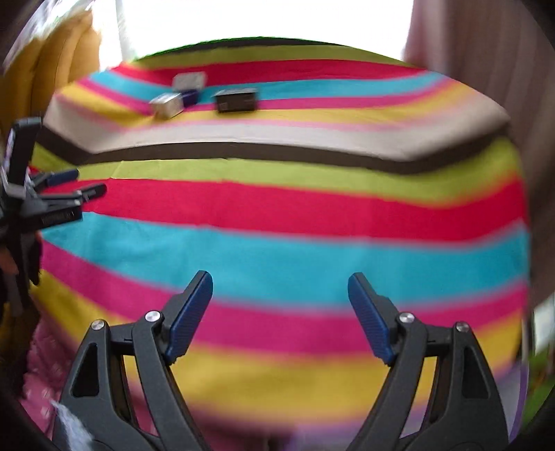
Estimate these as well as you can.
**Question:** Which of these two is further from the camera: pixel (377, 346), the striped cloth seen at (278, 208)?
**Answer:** The striped cloth seen at (278, 208).

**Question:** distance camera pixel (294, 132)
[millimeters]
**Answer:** About 301 millimeters.

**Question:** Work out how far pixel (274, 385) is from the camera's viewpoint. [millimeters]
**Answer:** About 109 millimeters.

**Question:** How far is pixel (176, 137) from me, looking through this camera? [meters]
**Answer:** About 0.303 meters.

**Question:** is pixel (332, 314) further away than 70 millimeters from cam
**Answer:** Yep.

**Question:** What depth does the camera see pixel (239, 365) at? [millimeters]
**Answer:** About 118 millimeters.

